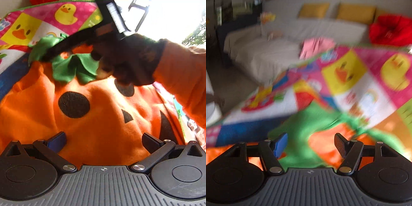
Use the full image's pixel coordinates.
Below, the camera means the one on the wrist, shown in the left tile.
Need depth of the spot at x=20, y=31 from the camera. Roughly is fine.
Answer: Roughly 0.42 meters.
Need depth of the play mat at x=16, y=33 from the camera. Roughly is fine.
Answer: Roughly 0.41 meters.
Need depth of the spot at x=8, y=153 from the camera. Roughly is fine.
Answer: Roughly 0.06 meters.
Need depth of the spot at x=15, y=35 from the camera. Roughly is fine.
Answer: Roughly 0.41 meters.
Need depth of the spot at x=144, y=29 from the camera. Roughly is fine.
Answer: Roughly 2.29 meters.
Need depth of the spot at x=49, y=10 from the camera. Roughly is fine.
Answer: Roughly 0.40 meters.
